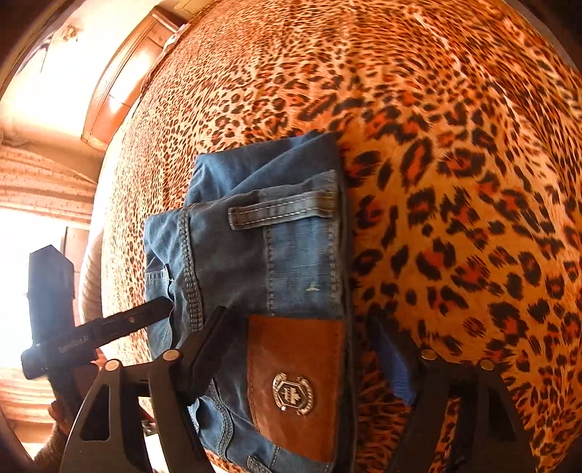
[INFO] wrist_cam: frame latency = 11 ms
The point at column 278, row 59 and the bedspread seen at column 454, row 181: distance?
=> 212 mm
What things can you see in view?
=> I can see folded blue denim with a brown patch, a leopard-print cover, black gripper parts, a wooden panel and light curtains.
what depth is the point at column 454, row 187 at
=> 92 mm
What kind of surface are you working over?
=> I'm working over a surface covered with orange and black leopard-print fabric, which looks like a bed.
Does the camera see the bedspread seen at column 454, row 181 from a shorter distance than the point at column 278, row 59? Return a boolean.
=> true
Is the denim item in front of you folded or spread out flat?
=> Folded
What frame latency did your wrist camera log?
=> 11 ms
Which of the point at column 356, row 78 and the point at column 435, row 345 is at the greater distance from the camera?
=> the point at column 356, row 78
